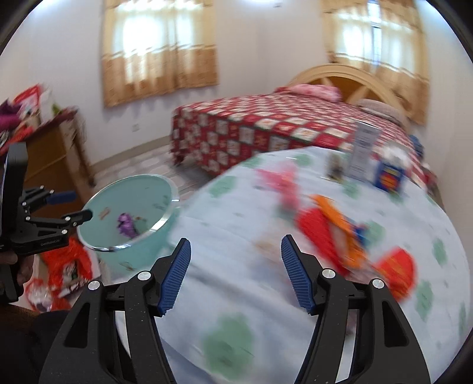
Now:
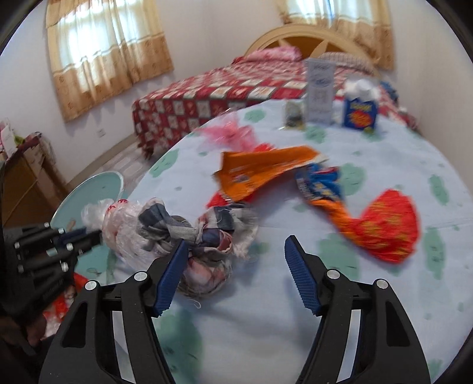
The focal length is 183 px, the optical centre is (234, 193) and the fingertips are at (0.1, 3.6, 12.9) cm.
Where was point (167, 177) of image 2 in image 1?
[227, 201]
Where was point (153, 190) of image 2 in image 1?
[214, 210]
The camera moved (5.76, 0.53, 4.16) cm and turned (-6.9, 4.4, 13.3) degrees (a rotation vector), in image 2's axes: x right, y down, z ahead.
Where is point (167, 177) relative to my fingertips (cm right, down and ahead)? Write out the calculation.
Match in image 1: (227, 201)
Lens distortion: too large to triangulate
Depth by eye ≈ 23.9 cm
Right of the camera ≈ -9.1 cm
Down from the camera ≈ -2.2 cm
From the fingertips = (right, down, depth) − fingertips = (-9.1, -2.2, 23.9) − (0.1, 3.6, 12.9) = (-9.2, -5.8, 11.0) cm
Between the fingers? no
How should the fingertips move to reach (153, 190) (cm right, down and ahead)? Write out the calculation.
Match in image 1: (214, 210)
Lens distortion: too large to triangulate
Depth by eye ≈ 22.2 cm
Right of the camera ≈ -10.5 cm
Down from the camera ≈ -0.5 cm
From the fingertips = (right, down, depth) − fingertips = (-10.5, -0.5, 22.2) − (0.1, 3.6, 12.9) = (-10.6, -4.1, 9.3) cm
Between the fingers? no
